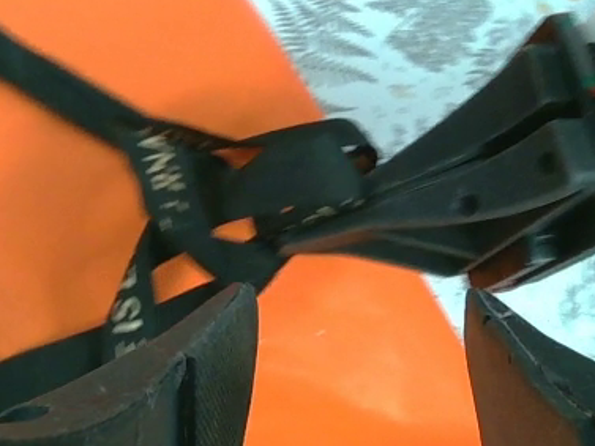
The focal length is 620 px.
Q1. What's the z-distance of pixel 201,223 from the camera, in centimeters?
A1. About 24.2 cm from the camera.

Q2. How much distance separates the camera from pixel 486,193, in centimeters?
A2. It's about 19.8 cm away.

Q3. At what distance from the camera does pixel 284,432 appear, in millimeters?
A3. It's about 292 mm away.

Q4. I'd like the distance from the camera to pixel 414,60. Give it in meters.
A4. The camera is 0.444 m from pixel 414,60.

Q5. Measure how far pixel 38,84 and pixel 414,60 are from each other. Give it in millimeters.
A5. The distance is about 256 mm.

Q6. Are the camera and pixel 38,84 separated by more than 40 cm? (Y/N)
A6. N

